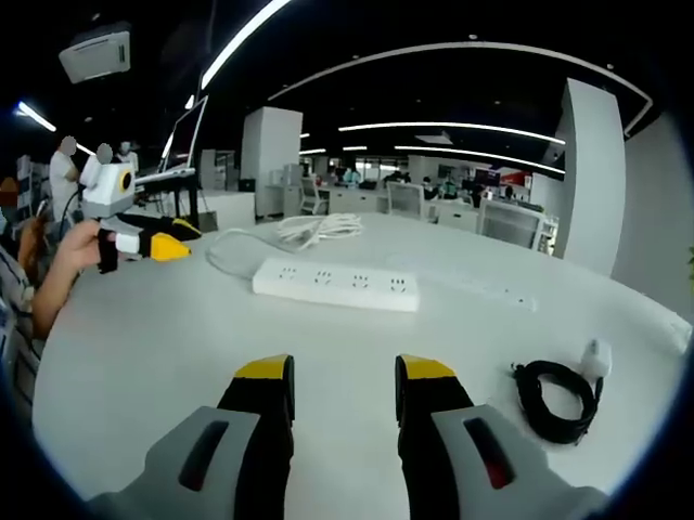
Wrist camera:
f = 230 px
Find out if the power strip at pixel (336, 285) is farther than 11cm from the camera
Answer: yes
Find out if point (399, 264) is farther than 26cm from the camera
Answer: yes
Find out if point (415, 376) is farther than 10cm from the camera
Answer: no
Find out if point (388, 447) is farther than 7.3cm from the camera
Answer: yes
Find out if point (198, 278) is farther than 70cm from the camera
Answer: no
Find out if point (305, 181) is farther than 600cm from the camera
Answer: no
